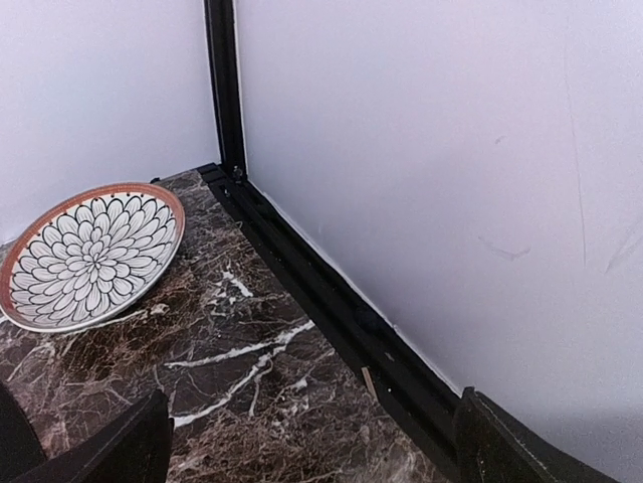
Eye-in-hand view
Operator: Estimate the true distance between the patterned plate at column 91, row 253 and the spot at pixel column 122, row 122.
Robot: 0.185 m
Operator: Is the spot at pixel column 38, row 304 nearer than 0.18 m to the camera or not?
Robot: No
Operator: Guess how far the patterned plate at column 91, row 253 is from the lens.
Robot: 0.302 m
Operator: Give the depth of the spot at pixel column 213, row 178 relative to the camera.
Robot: 0.444 m
